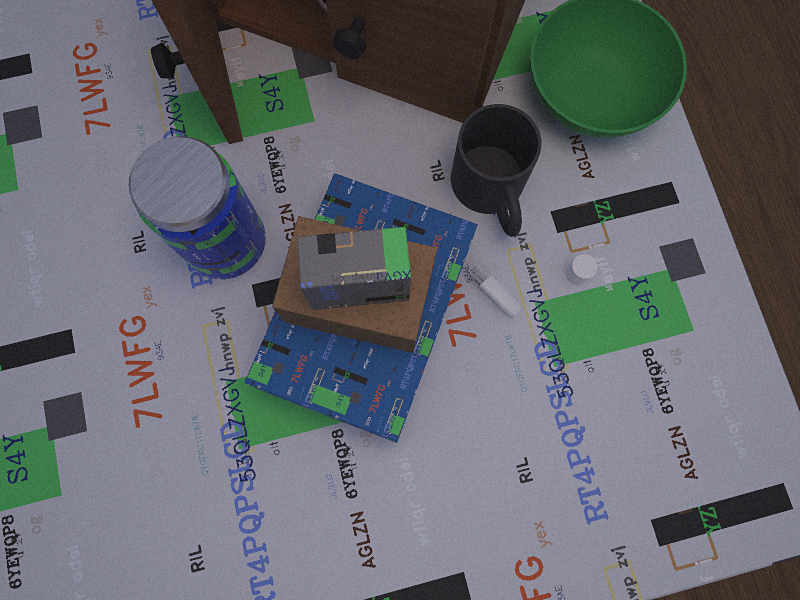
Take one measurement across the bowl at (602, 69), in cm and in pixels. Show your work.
True size ≈ 13.6 cm
Edges: (531, 69), (686, 69)
Size in pixels = 686 − 531 = 155 px
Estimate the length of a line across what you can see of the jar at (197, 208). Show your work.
True size ≈ 7.1 cm
Edges: (165, 241), (233, 173)
Size in pixels = √((233 − 165)² + (241 − 173)²) = 96 px
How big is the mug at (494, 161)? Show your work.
True size ≈ 9.7 cm
Edges: (481, 212), (509, 105)
Size in pixels = √((509 − 481)² + (212 − 105)²) = 111 px
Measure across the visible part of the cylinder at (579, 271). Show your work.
True size ≈ 2.9 cm
Edges: (569, 281), (593, 258)
Size in pixels = √((593 − 569)² + (281 − 258)²) = 33 px
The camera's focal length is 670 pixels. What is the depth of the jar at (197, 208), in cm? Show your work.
Depth = focal length × true size ÷ size in pixels = 670 × 7.1 ÷ 96 = 49.6 cm
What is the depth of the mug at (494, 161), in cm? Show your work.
Depth = focal length × true size ÷ size in pixels = 670 × 9.7 ÷ 111 = 58.5 cm
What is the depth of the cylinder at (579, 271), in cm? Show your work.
Depth = focal length × true size ÷ size in pixels = 670 × 2.9 ÷ 33 = 58.9 cm
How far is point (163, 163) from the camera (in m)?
0.481
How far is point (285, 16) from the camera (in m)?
0.657
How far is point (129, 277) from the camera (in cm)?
60.9
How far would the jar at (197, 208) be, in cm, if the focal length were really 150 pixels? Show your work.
Depth = focal length × true size ÷ size in pixels = 150 × 7.1 ÷ 96 = 11.1 cm
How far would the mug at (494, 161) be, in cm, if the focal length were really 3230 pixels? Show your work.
Depth = focal length × true size ÷ size in pixels = 3230 × 9.7 ÷ 111 = 282.3 cm
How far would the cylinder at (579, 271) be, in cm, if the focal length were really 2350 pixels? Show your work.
Depth = focal length × true size ÷ size in pixels = 2350 × 2.9 ÷ 33 = 206.5 cm
